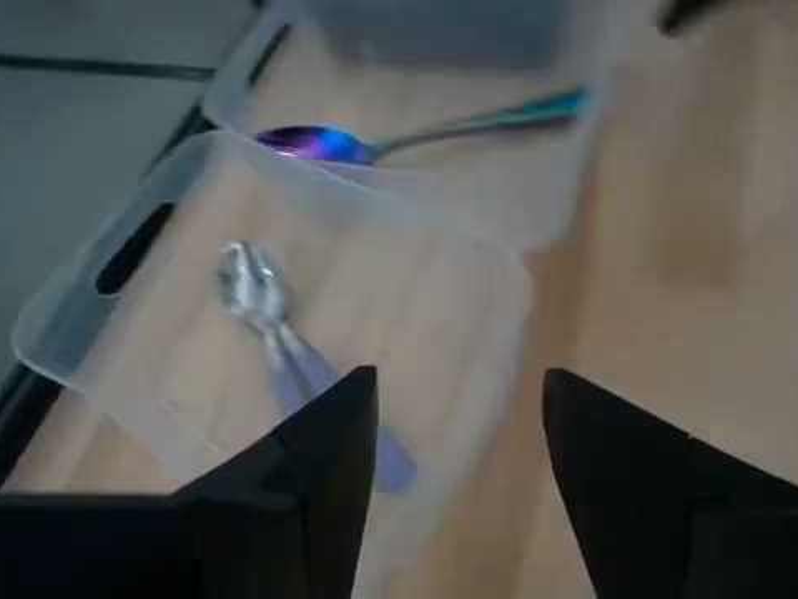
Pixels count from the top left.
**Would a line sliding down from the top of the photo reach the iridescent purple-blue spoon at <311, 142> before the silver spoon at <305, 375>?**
Yes

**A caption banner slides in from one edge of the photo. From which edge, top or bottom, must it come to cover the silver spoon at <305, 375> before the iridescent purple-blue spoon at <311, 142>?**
Bottom

